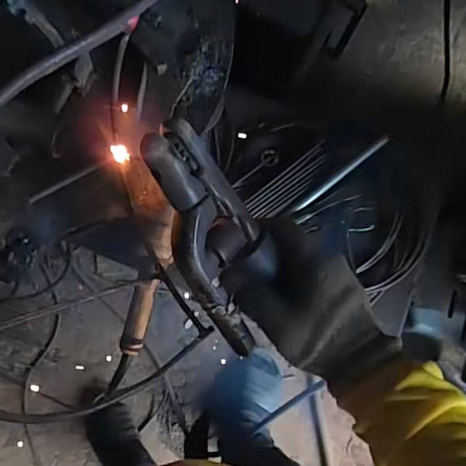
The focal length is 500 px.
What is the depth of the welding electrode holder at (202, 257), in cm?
35.8
